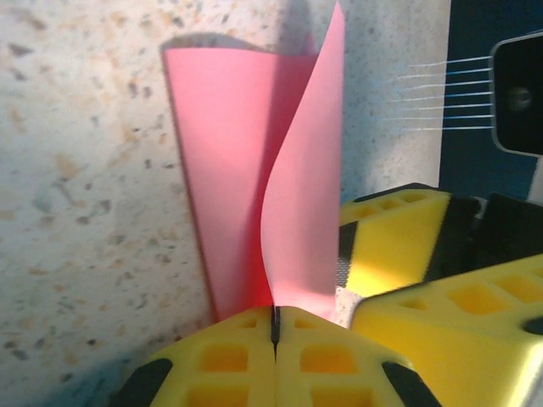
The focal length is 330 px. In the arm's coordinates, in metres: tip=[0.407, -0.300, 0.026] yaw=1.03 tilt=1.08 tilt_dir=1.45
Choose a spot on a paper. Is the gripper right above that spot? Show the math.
Paper: pixel (305, 195)
Where the gripper would land: (275, 324)
Offset right in the image ≈ 0.016 m
Offset up in the image ≈ 0.036 m
Image right, in the arm's axes = (cos(yaw), sin(yaw)) = (cos(1.03), sin(1.03)) = (0.515, 0.857)
Image up, in the arm's axes = (-sin(yaw), cos(yaw)) = (-0.857, 0.515)
Move = offset right · image right + offset up · image up = 0.016 · (0.515, 0.857) + 0.036 · (-0.857, 0.515) = (-0.023, 0.032) m
Goal = tip + move = (0.407, -0.300) + (-0.023, 0.032) = (0.384, -0.268) m
Distance to move = √((-0.023)² + 0.032²) = 0.039 m
Lined up (within 0.02 m)? 0.039 ≥ 0.02, so no
